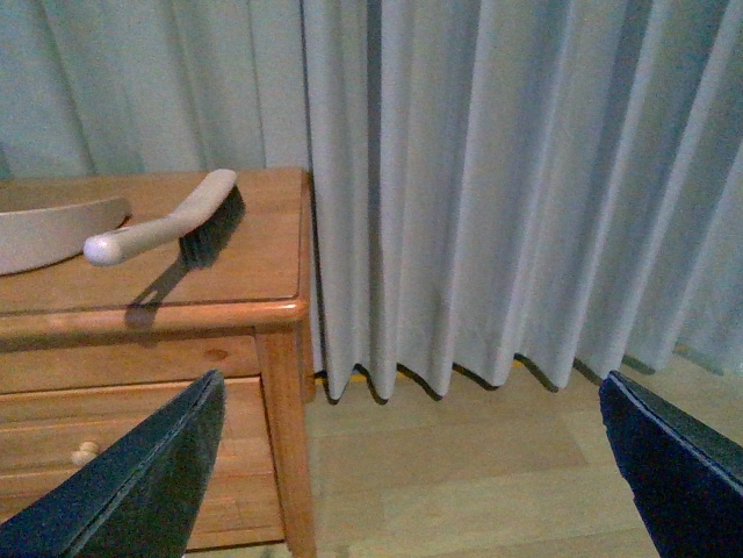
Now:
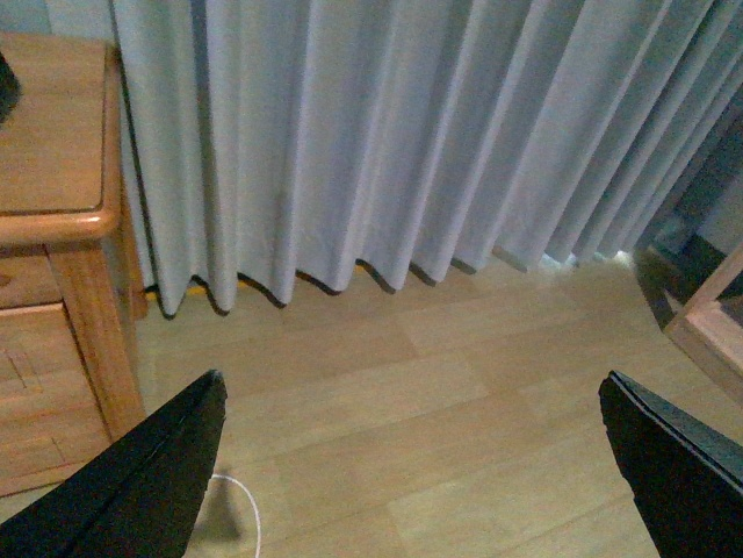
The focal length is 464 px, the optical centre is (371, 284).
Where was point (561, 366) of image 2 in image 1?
out of view
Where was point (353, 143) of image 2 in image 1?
[510, 239]
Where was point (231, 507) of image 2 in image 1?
out of view
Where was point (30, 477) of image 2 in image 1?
[215, 535]
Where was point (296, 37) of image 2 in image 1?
[456, 150]
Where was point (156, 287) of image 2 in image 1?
[324, 373]
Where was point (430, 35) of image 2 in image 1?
[585, 134]
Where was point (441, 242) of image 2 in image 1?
[609, 337]
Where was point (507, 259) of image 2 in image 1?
[695, 359]
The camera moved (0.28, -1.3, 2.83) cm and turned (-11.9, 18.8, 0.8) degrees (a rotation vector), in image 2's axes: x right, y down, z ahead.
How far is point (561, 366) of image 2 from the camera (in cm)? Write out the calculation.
Match in image 1: out of view, so can't triangulate
Estimated depth ≈ 103.7 cm
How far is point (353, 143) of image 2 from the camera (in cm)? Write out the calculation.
Match in image 1: (510, 239)
Lens distortion: small
Without the rotation = (510, 239) rotated by (11.9, -18.8, -0.8) degrees = (354, 141)
Disparity in y = 141 − 143 = -2 px, too small to triangulate
Estimated depth ≈ 84.7 cm
